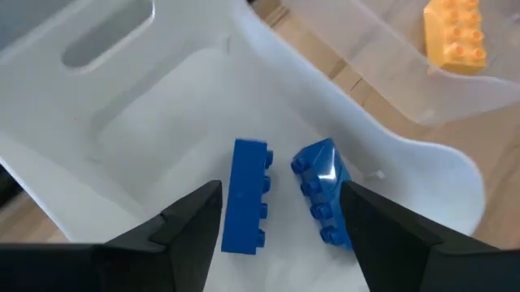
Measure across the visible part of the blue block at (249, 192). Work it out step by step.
Actual size: about 6.4 cm
Edges: (241, 253), (256, 141)
Size in pixels = sqrt((256 - 241)^2 + (253 - 141)^2) = 113 px
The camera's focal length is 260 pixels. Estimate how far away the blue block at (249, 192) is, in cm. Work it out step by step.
Depth = focal length * actual size / size in pixels = 260 * 6.4 / 113 = 14.7 cm
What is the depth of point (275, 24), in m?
0.220
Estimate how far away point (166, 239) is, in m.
0.061
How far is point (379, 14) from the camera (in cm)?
22.8
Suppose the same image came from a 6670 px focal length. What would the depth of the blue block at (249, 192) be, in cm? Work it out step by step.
Depth = focal length * actual size / size in pixels = 6670 * 6.4 / 113 = 377.8 cm
